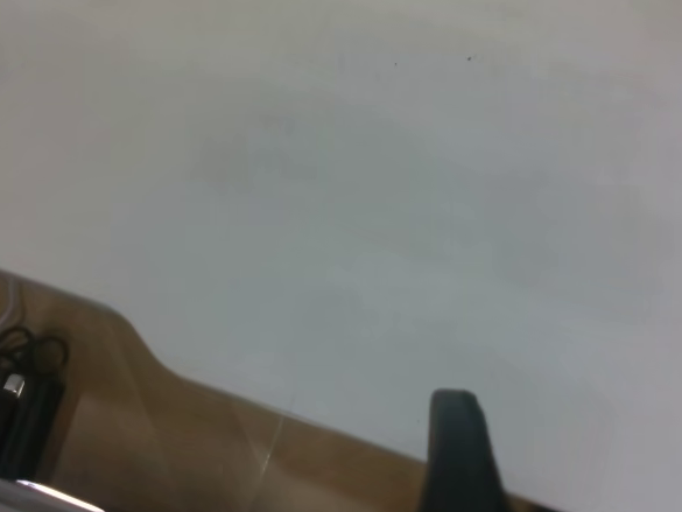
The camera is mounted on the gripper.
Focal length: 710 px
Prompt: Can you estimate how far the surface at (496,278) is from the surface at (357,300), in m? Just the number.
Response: 0.085

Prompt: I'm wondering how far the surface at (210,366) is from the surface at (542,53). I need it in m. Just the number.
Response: 0.298

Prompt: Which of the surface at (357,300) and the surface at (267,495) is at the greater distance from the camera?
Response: surface at (267,495)

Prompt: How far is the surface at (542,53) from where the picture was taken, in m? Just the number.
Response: 0.480

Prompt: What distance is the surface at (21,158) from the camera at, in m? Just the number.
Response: 0.456

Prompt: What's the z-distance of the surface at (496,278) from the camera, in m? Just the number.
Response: 0.431

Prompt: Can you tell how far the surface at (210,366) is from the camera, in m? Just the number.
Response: 0.414

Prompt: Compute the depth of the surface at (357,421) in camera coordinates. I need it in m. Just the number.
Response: 0.405

